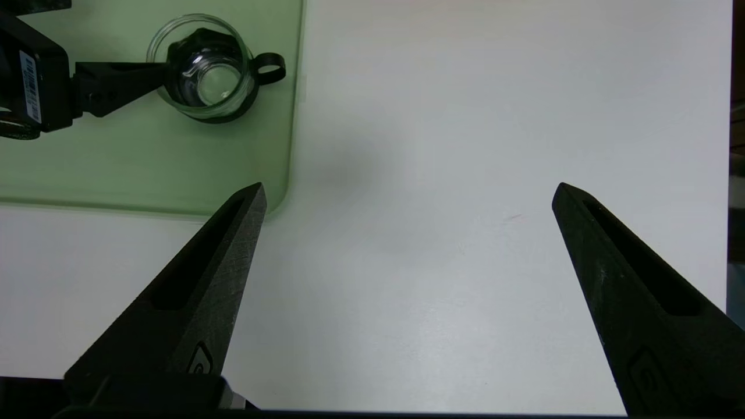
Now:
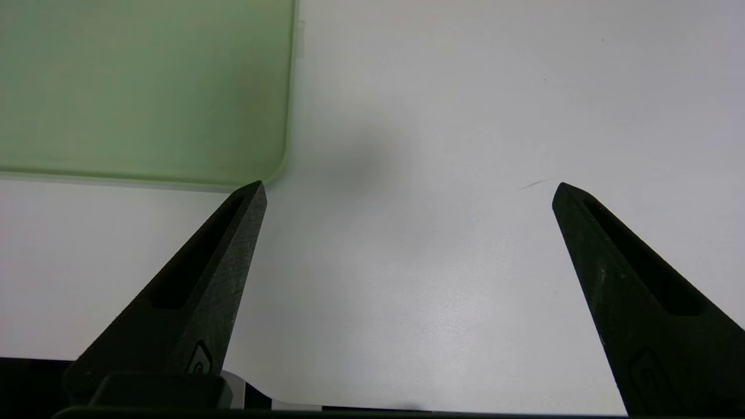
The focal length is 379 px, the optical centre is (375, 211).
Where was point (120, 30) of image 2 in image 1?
hidden
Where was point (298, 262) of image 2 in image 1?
[298, 288]
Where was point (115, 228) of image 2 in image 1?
[129, 256]
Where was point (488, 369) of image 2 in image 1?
[472, 388]
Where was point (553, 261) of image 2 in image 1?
[532, 287]
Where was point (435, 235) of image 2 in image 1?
[423, 264]
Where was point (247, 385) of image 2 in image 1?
[246, 400]
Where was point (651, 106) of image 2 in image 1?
[617, 148]
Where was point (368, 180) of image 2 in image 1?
[363, 212]
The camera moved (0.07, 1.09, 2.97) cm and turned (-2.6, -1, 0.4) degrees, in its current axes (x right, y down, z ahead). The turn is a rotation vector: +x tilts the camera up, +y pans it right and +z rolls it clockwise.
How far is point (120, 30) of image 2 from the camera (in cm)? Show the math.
In image 1: hidden, so can't triangulate
Estimated depth ~ 29.9 cm
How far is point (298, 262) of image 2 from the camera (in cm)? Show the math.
In image 1: (298, 288)
Lens distortion: small
Corrected for the turn = (298, 288) rotated by (2.6, 1, -0.4) degrees = (306, 271)
Parallax in y = 271 - 262 = 9 px, too small to triangulate
Estimated depth ~ 29.9 cm
